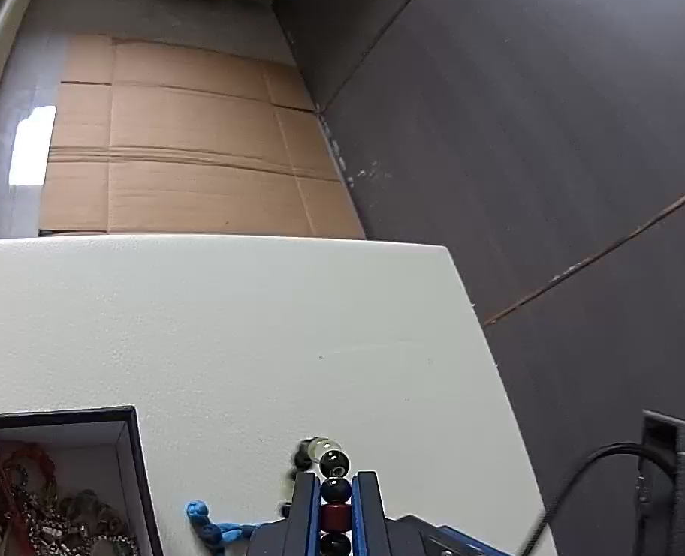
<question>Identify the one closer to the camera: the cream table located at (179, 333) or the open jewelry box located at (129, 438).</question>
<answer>open jewelry box</answer>
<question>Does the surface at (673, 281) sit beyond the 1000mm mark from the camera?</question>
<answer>nope</answer>
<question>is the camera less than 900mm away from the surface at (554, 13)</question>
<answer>yep</answer>
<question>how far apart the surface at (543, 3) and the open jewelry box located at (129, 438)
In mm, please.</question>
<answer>868</answer>
